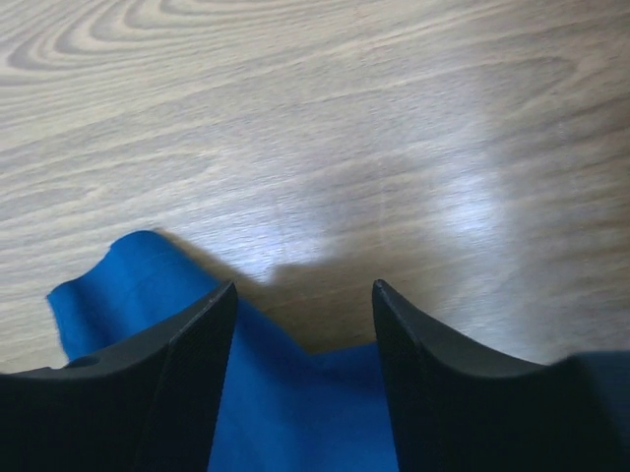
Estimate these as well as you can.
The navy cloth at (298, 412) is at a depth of 16.0 cm.
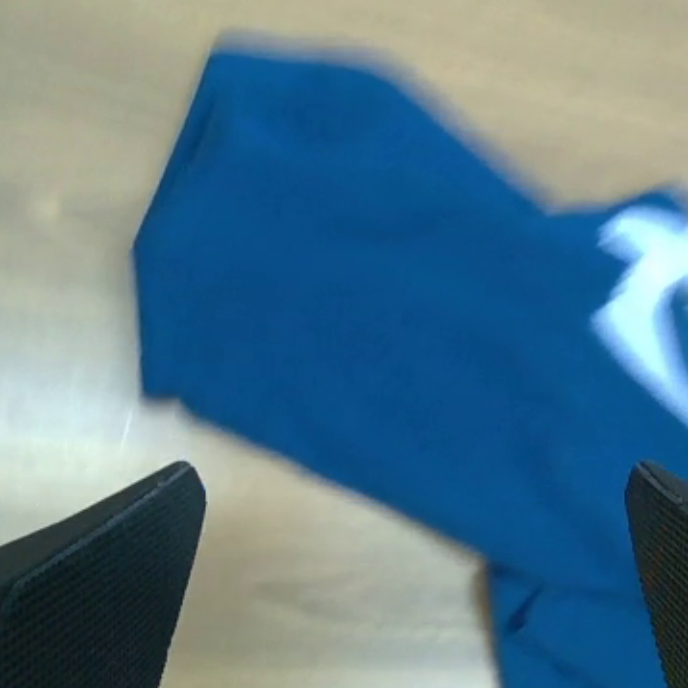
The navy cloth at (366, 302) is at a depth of 32.4 cm.
